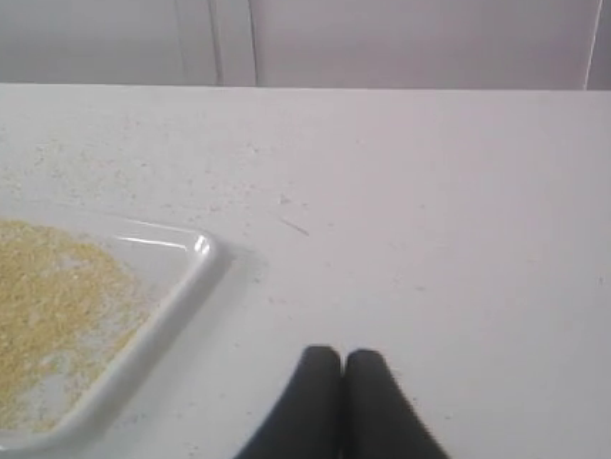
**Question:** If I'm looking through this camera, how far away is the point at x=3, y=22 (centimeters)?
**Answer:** Approx. 87.0cm.

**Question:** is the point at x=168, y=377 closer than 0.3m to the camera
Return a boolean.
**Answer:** False

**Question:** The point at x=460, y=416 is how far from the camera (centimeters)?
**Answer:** Approx. 34.7cm.

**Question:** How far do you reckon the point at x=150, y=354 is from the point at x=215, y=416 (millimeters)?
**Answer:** Approx. 65mm.

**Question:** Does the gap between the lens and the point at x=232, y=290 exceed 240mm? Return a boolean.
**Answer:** True

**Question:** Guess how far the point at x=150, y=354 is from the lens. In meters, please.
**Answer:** Approx. 0.404m.

